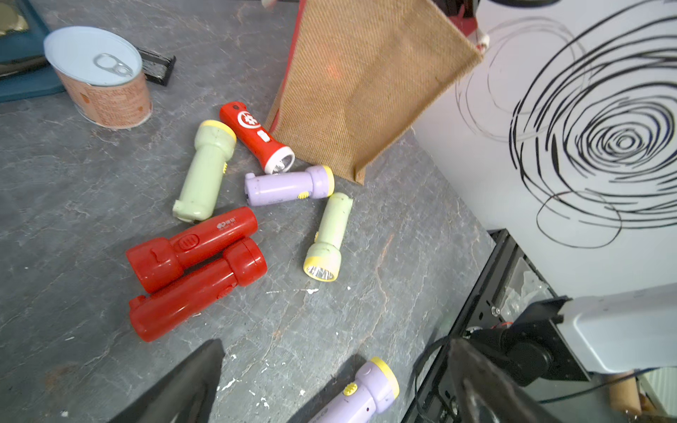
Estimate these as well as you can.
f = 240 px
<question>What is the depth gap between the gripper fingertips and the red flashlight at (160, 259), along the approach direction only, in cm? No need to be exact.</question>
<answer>11 centimetres.</answer>
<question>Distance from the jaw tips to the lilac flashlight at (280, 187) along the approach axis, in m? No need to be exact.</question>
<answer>0.23 metres.</answer>
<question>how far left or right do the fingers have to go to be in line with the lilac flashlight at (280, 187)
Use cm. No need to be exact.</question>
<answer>Left 7 centimetres.</answer>
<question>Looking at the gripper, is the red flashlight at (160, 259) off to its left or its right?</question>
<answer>Left.</answer>
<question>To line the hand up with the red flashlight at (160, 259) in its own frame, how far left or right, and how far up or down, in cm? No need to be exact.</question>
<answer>Left 16 centimetres, then down 5 centimetres.</answer>
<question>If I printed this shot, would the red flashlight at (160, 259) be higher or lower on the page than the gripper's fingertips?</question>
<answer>Higher.</answer>
